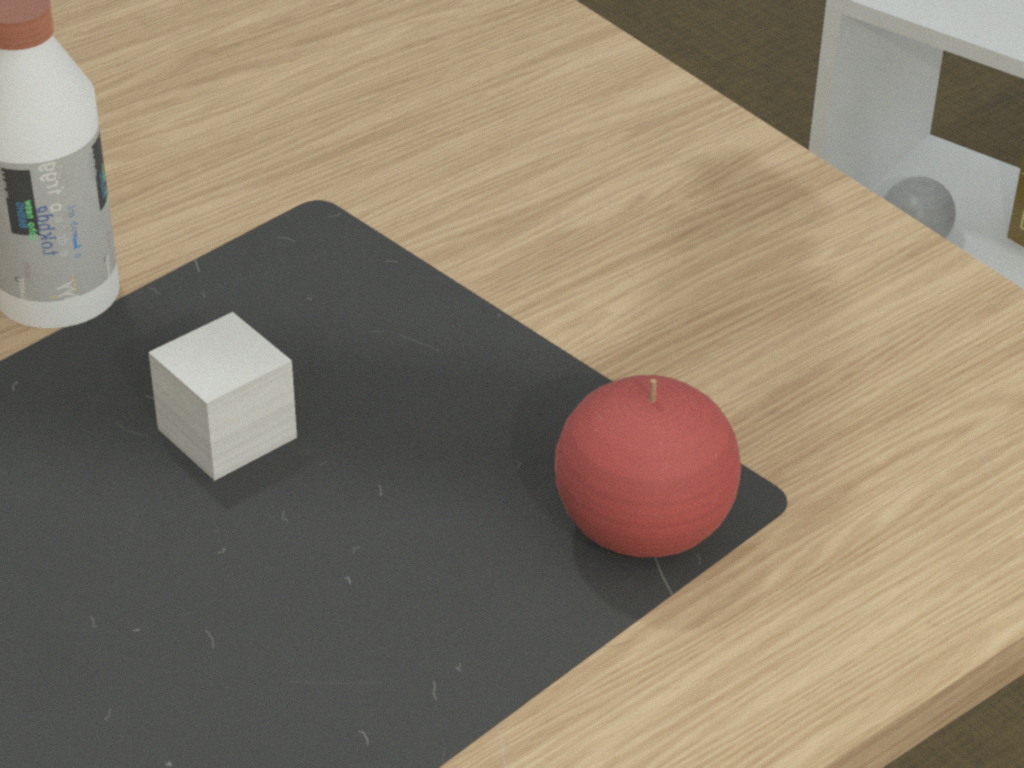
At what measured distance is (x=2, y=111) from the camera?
0.921 metres

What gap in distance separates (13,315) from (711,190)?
34.3cm

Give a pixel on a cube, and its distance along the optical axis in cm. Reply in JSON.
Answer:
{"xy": [223, 395], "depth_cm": 89.1}

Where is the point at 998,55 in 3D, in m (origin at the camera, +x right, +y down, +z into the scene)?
(0.431, -0.291, 1.938)

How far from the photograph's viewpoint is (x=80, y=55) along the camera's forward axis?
1.170 meters

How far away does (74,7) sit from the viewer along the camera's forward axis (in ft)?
3.964

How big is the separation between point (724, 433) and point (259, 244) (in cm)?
28.9

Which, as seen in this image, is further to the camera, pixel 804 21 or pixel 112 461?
pixel 804 21

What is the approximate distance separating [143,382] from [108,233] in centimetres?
7.4

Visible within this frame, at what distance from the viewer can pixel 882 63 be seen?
2149 millimetres

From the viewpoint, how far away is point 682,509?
2.761 feet

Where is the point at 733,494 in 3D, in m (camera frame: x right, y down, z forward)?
(0.087, 0.044, 0.861)

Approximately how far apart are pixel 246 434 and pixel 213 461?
0.059ft

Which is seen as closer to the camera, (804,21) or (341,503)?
(341,503)

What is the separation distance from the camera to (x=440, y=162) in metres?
1.096

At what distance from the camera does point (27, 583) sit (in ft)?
2.841

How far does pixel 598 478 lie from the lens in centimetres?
84.3

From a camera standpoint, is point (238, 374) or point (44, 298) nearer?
point (238, 374)
